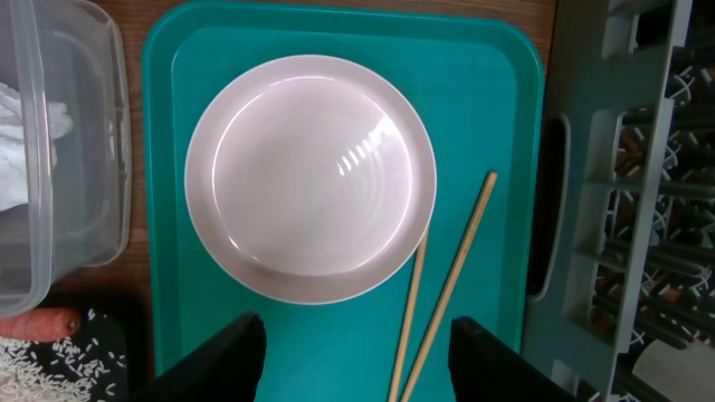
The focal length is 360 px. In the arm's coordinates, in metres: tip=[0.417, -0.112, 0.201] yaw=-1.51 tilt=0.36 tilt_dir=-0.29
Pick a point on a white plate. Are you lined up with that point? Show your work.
White plate: at (311, 174)
Spot straight below the gripper: (324, 215)
Error right in the image ≈ -0.011 m
Error up in the image ≈ 0.032 m
Image right, in the arm's axes = (cos(yaw), sin(yaw)) = (cos(-1.51), sin(-1.51)) = (0.061, -0.998)
Image up, in the arm's axes = (-sin(yaw), cos(yaw)) = (0.998, 0.061)
Move = error right × image right + error up × image up = -0.011 × (0.061, -0.998) + 0.032 × (0.998, 0.061) = (0.031, 0.013) m
Goal = tip + move = (0.417, -0.112) + (0.031, 0.013) = (0.448, -0.099) m
Distance to move = √(0.031² + 0.013²) = 0.034 m
Lined up (within 0.02 m)? 0.034 ≥ 0.02, so no
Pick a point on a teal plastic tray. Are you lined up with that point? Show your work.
Teal plastic tray: at (460, 63)
Spot straight below the gripper: (324, 215)
Error right in the image ≈ 0.110 m
Error up in the image ≈ 0.123 m
Image right, in the arm's axes = (cos(yaw), sin(yaw)) = (cos(-1.51), sin(-1.51)) = (0.061, -0.998)
Image up, in the arm's axes = (-sin(yaw), cos(yaw)) = (0.998, 0.061)
Move = error right × image right + error up × image up = 0.110 × (0.061, -0.998) + 0.123 × (0.998, 0.061) = (0.129, -0.102) m
Goal = tip + move = (0.417, -0.112) + (0.129, -0.102) = (0.546, -0.214) m
Distance to move = √(0.129² + (-0.102)²) = 0.164 m
Lined up (within 0.02 m)? 0.164 ≥ 0.02, so no
